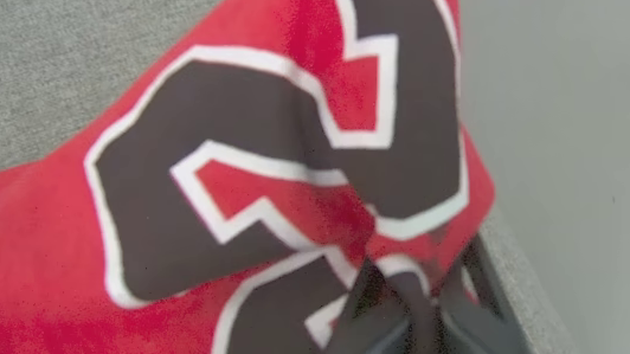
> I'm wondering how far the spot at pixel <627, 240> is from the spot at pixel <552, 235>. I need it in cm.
I'd say 7.0cm.
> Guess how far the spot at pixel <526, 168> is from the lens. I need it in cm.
I'd estimate 54.5cm.
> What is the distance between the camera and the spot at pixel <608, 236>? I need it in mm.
That's 510mm.
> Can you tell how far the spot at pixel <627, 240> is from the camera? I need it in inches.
It's roughly 19.9in from the lens.
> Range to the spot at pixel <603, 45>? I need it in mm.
The spot at pixel <603, 45> sits about 597mm away.
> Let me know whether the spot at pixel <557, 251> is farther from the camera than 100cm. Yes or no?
No
